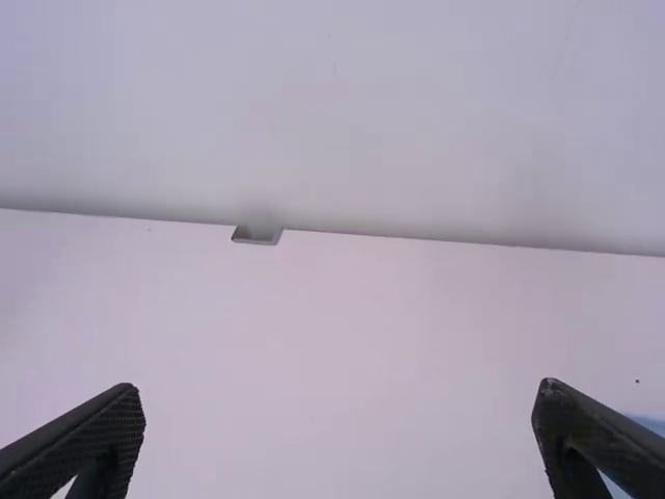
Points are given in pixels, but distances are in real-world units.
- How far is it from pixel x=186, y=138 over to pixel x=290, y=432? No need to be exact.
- Roughly 36 centimeters in a straight line.
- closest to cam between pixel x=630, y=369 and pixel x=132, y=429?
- Pixel x=132, y=429, by the look of it.
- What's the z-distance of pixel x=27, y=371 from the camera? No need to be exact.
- Close to 42 centimeters.
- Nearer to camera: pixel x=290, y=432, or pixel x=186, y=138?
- Pixel x=290, y=432 is closer to the camera.
